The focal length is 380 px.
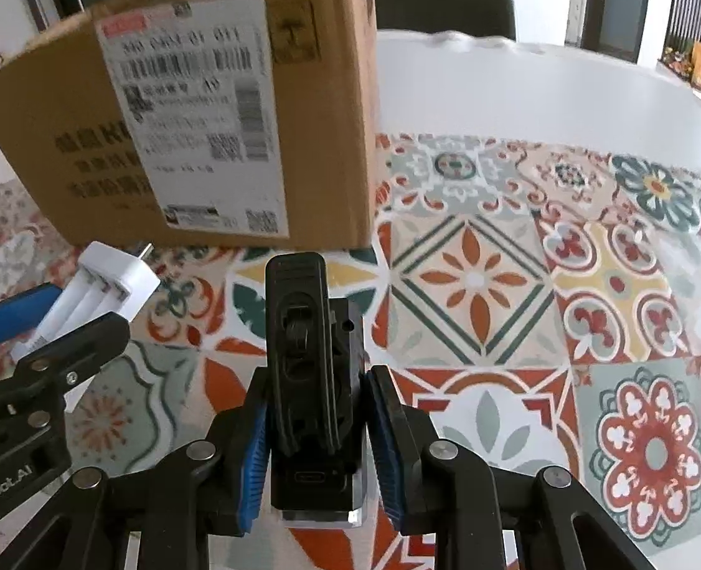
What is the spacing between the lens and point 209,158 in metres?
0.163

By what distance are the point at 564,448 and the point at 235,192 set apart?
0.197m

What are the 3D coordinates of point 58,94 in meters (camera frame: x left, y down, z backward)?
(0.141, -0.094, -0.130)

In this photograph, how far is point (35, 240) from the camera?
25.2 centimetres

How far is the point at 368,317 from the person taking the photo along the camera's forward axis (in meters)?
0.188

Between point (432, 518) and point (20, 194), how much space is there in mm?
486

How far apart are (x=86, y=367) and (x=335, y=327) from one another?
0.317 ft

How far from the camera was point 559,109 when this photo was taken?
0.312m

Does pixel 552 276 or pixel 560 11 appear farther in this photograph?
pixel 560 11

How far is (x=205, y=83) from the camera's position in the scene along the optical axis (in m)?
0.131

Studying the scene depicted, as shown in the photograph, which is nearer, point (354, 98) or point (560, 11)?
point (354, 98)

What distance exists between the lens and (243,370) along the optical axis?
17.4 centimetres

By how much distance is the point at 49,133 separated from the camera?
15.0 cm

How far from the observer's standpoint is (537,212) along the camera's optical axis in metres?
0.225

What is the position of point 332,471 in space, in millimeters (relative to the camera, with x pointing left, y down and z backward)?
(4, 48, -91)

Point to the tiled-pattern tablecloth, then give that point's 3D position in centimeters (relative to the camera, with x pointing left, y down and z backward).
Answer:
[625,323], at (-15.2, 2.1, -17.2)

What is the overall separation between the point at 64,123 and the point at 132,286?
4.00 inches
